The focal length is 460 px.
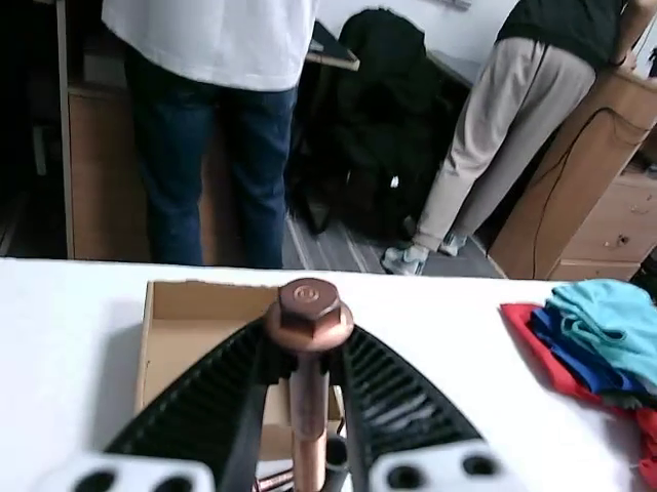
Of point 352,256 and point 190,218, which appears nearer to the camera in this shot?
point 190,218

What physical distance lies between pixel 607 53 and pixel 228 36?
4.288 feet

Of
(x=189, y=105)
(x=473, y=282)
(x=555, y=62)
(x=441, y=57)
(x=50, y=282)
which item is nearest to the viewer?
(x=50, y=282)

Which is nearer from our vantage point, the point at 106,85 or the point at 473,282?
the point at 473,282

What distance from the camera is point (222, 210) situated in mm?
1440

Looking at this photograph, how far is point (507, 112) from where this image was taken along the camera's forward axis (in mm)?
1620

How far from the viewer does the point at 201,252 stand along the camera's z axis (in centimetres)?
135.6

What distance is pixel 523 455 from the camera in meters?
0.44

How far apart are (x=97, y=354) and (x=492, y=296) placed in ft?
1.61

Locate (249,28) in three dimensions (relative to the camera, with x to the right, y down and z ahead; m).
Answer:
(-0.154, -0.424, 0.908)

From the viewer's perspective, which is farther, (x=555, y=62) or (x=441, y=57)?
(x=441, y=57)

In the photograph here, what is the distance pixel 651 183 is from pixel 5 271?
1961 mm

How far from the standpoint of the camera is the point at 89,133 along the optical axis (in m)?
1.24

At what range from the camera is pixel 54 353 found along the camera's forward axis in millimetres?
402

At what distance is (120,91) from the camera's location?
3.947 feet

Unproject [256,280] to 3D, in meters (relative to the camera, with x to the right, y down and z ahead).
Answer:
(-0.086, 0.042, 0.546)

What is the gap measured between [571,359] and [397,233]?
5.274 feet

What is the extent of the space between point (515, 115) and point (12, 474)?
175.4cm

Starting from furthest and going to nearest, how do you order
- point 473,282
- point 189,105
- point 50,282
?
point 189,105
point 473,282
point 50,282

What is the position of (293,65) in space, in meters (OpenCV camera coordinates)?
(-0.078, -0.391, 1.007)

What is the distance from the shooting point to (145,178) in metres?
1.16

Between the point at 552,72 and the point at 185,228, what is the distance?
1276mm

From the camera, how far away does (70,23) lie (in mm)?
1070
